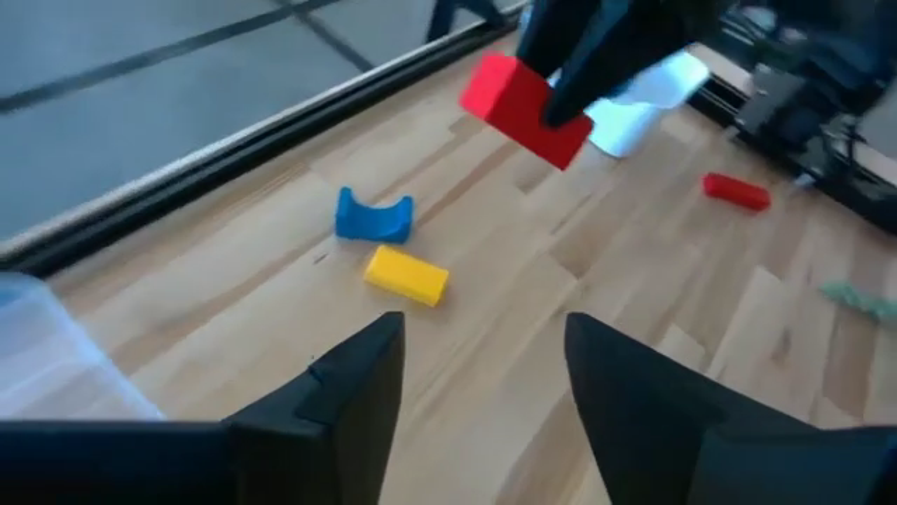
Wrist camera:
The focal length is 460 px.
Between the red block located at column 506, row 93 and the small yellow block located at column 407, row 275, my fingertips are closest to the red block.
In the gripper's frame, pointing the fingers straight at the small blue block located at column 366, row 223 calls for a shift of 83 millimetres left and 49 millimetres down.
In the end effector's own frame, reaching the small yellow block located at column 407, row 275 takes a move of 46 millimetres left, 81 millimetres down and 237 millimetres forward.
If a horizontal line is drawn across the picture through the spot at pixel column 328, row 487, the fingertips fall above it.
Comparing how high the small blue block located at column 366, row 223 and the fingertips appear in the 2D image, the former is higher.
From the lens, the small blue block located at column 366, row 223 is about 384 millimetres away.
